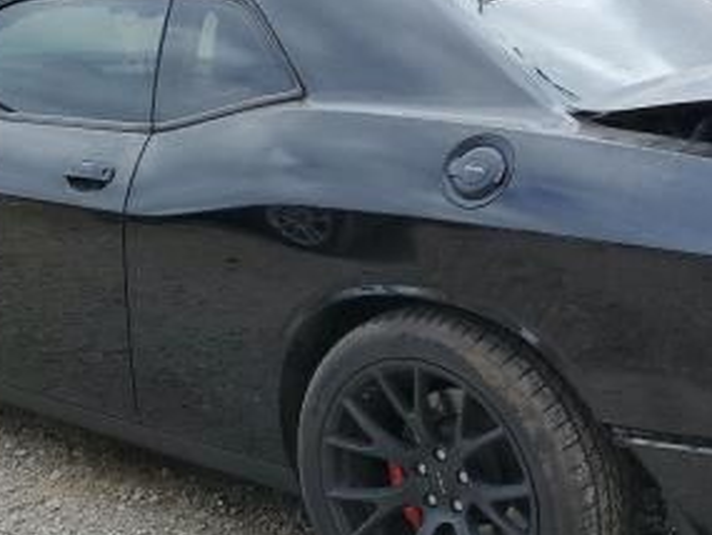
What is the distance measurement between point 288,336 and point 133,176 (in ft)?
1.91

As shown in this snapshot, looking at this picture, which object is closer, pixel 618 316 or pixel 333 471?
pixel 618 316

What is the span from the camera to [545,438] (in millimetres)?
2465

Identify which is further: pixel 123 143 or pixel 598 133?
pixel 123 143

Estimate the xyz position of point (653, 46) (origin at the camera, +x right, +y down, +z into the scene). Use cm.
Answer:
(72, -54, 313)

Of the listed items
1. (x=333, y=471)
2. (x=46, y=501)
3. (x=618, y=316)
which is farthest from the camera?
(x=46, y=501)

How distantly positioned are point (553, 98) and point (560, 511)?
829 mm

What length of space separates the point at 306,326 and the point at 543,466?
0.66m

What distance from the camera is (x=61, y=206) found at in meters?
3.27

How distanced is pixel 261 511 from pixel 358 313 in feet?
2.98

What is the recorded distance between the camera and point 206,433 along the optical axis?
125 inches

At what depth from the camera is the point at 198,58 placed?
3158mm

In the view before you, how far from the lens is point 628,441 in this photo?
7.91 feet

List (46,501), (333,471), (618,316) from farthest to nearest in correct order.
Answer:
(46,501) → (333,471) → (618,316)

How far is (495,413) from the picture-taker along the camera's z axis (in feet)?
8.34

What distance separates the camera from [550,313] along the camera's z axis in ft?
8.02

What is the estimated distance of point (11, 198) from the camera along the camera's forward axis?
339 centimetres

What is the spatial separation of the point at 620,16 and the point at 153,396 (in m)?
1.49

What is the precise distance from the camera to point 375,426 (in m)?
2.76

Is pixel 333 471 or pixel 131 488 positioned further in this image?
pixel 131 488

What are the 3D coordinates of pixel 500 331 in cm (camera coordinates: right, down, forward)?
(29, 13, 257)

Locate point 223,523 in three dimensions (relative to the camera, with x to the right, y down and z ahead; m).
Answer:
(-0.35, 0.67, 3.43)

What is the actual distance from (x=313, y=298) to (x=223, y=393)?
1.35ft
